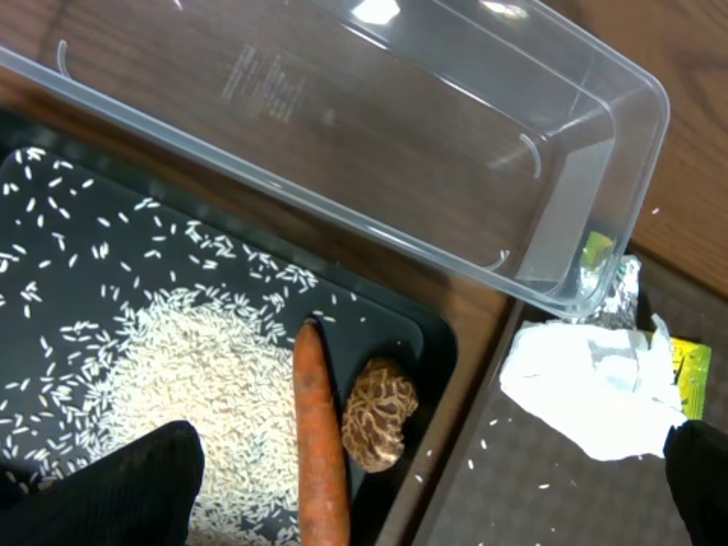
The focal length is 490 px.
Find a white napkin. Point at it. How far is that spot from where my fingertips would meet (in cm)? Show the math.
Where the fingertips would meet: pixel (432, 448), depth: about 9.5 cm
White napkin: pixel (587, 376), depth: about 31.0 cm
Ahead = object depth - fingertip depth = 31.0 - 9.5 = 21.5 cm
Right of the fingertips: about 9.5 cm
Down from the fingertips: about 3.1 cm
Total distance = sqrt(ahead^2 + right^2 + down^2) = sqrt(21.5^2 + 9.5^2 + 3.1^2) = 23.7 cm
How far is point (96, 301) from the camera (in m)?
0.263
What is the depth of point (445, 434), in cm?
31.9
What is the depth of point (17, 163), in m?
0.253
